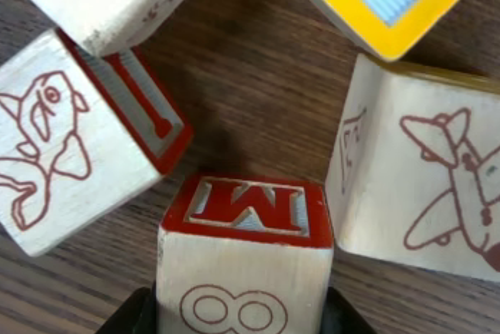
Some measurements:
Q: How far up or down in the gripper frame must the TCP shift to be aligned with the white cube @ (x=453, y=141)?
Options: down: 42 mm | up: 42 mm
A: up: 42 mm
Q: Which way should you move, and how far in each direction, so you point directly at the circle @ (x=211, y=303)?
A: Left: 5 mm and up: 9 mm
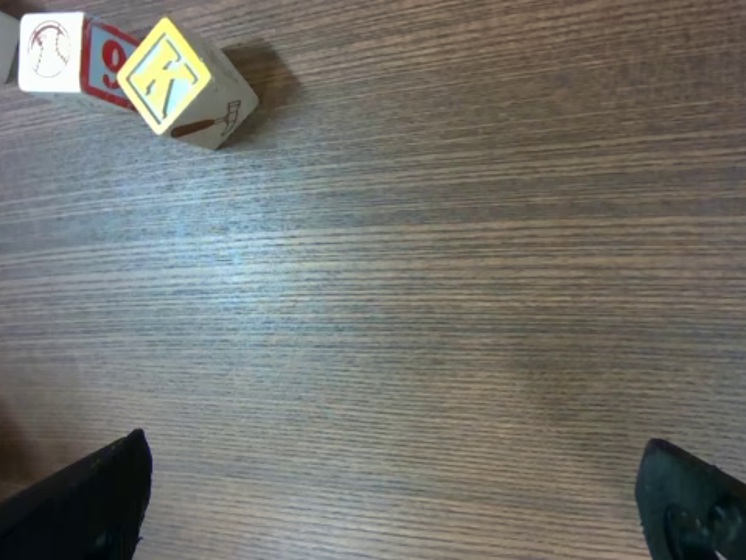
Q: How far up or down in the gripper frame must the TCP shift to be aligned with the circle @ (x=48, y=49)?
Options: down: 72 mm | up: 72 mm
A: up: 72 mm
